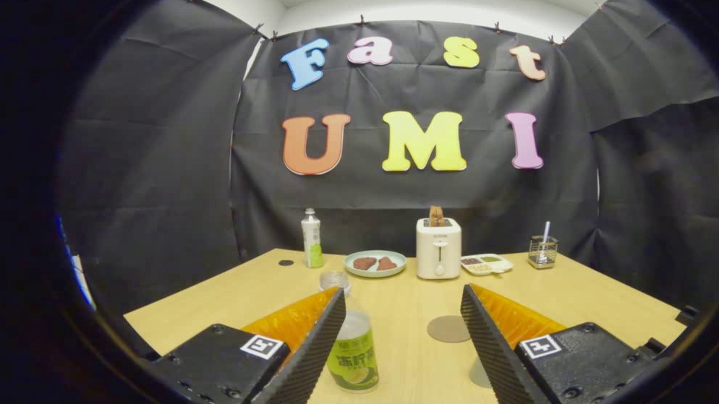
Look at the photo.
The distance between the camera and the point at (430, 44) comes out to 89.5 cm.
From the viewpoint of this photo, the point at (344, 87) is 96.4 cm away.
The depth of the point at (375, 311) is 43.0 cm.
